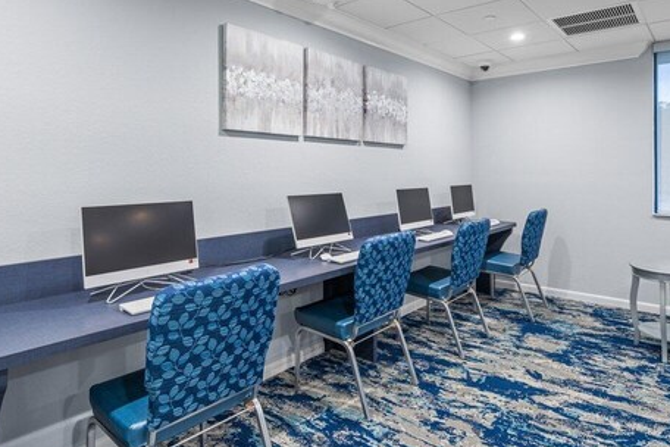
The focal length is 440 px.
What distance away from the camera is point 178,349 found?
1.48 meters

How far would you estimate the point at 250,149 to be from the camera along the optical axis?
2837 millimetres

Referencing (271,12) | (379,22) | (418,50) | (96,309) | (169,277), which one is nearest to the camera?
(96,309)

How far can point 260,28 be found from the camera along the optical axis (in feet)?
9.33

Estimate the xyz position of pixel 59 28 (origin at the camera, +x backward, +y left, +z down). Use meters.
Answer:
(-2.03, 1.25, -0.89)

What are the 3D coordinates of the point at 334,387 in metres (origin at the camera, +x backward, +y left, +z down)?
(-2.85, 0.00, 1.01)

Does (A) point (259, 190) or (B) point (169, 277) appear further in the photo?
(A) point (259, 190)

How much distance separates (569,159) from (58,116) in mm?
4461

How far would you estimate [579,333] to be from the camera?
3667 millimetres

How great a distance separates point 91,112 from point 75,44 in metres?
0.31

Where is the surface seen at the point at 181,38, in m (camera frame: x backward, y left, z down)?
(-2.45, 0.85, -1.03)

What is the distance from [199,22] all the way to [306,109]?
90 centimetres

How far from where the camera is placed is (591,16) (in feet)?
10.7

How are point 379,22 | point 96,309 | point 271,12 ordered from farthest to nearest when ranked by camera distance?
point 379,22 > point 271,12 > point 96,309

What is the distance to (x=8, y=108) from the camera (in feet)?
6.26

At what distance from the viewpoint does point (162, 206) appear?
2.24 meters

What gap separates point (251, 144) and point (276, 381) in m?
1.52

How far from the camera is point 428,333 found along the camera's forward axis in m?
3.73

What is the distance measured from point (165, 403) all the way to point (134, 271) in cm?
78

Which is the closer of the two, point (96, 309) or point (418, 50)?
point (96, 309)

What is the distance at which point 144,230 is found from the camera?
2.17m

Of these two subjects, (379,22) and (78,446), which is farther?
(379,22)

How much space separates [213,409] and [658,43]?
4.72 meters
